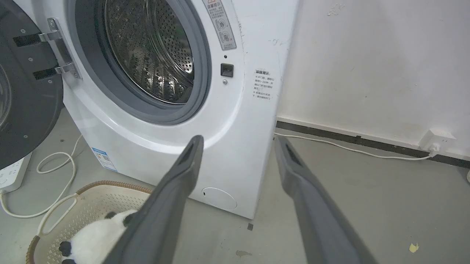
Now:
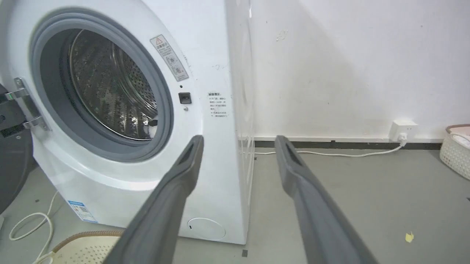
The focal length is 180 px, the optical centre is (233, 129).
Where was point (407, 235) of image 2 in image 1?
[412, 245]
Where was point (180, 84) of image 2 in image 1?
[225, 53]
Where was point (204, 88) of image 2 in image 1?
[253, 63]
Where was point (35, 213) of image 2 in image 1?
[60, 152]
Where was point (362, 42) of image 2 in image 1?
[426, 35]
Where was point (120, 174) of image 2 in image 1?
[145, 133]
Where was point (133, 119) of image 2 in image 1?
[159, 78]
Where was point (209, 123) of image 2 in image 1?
[248, 103]
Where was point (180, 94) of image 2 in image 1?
[222, 64]
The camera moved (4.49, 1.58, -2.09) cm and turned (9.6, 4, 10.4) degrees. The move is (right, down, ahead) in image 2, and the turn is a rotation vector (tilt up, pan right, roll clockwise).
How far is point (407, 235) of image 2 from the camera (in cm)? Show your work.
Match in image 1: (412, 245)
Lens distortion: too large to triangulate
Depth by eye ≈ 52.2 cm
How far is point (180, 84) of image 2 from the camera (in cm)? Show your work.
Match in image 1: (225, 53)
Lens distortion: small
Corrected for the turn = (225, 53) rotated by (-9.6, -4, -10.4) degrees = (203, 90)
Shift in x = 203 − 180 = 23 px
Pixels from centre = 203 − 233 = -30 px
Depth = (focal length × move right − pixels from centre × move ahead) / shift = (180 × 4.49 − (-30) × (-2.09)) / 23 = (808.2 − 62.7) / 23 = 745.5 / 23 = 32.4 cm
